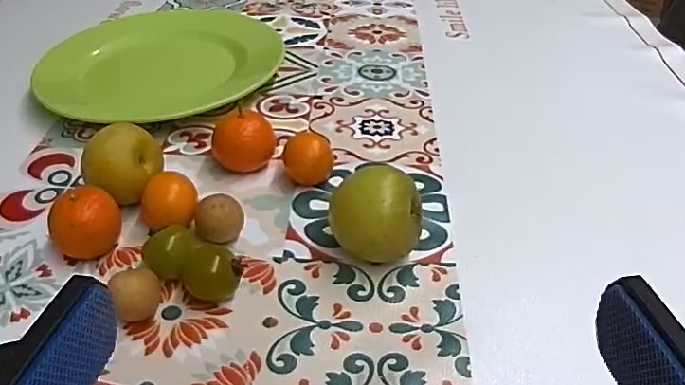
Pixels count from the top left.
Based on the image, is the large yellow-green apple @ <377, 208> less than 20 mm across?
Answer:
No
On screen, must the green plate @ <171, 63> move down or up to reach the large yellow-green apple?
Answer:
Down
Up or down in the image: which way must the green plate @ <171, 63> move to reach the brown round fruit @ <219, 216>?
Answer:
Down
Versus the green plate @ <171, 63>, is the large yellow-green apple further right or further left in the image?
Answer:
Right
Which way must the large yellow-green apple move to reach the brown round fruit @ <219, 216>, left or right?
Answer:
Left
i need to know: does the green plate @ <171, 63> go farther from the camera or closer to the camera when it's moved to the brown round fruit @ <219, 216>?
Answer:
Closer
